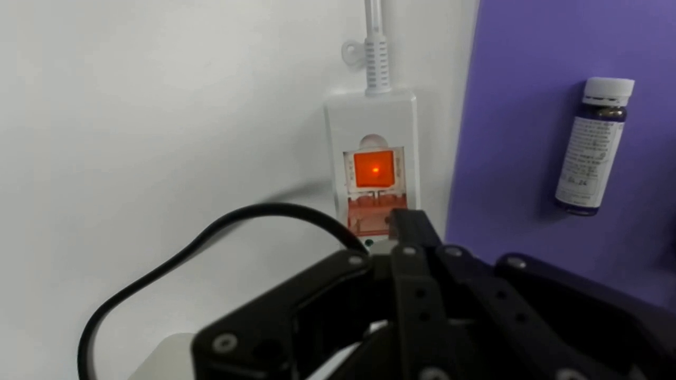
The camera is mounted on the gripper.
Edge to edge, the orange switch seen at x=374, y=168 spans 0.9 inches.
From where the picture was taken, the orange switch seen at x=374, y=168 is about 8.4 inches away.
